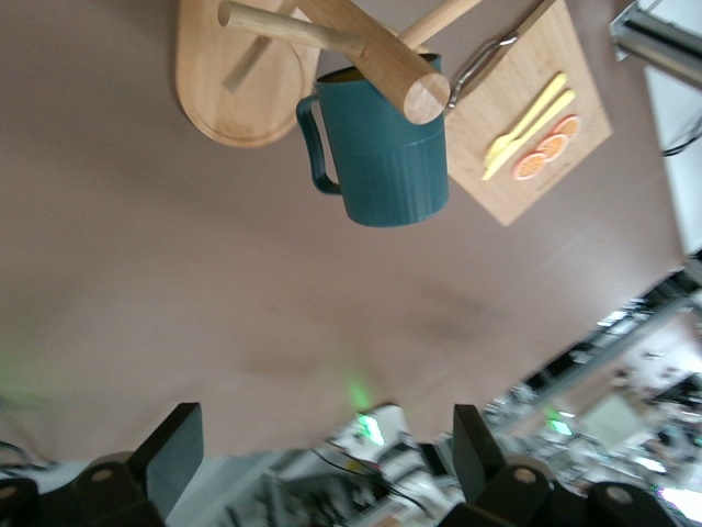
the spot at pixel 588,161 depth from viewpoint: 80.2 centimetres
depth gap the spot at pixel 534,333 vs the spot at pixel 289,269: 69.6 centimetres
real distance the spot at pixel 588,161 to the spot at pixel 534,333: 71.6 centimetres
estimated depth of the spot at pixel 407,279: 83.3 centimetres
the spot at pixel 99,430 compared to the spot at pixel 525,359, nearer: the spot at pixel 99,430
